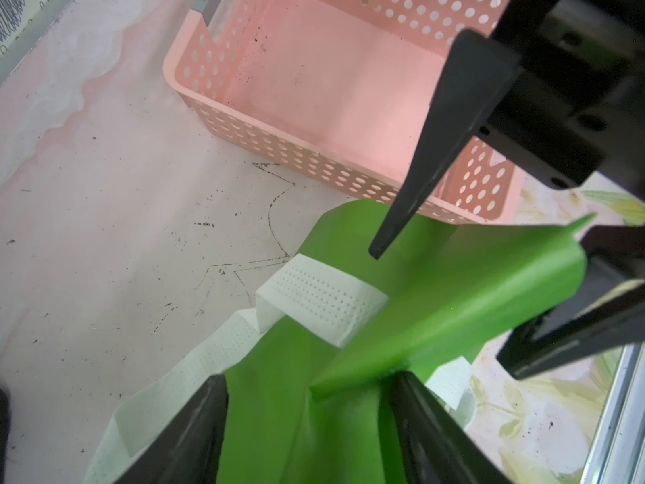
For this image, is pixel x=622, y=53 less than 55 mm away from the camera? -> No.
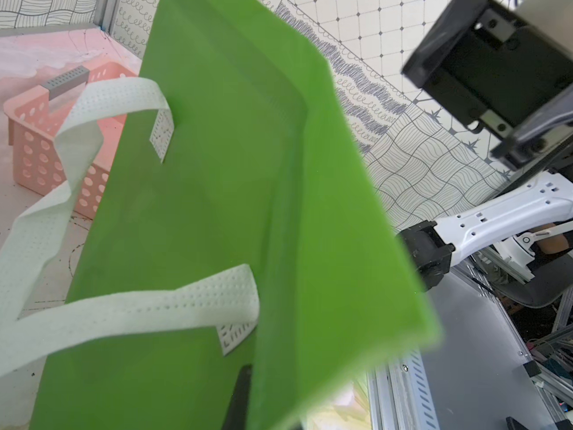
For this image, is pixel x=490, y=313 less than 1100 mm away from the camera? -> Yes.
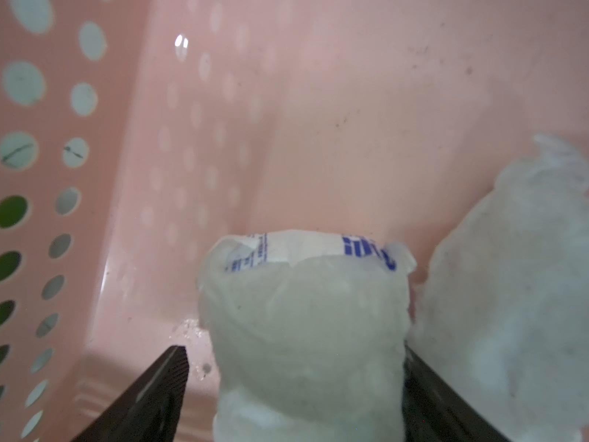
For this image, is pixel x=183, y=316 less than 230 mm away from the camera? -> Yes.
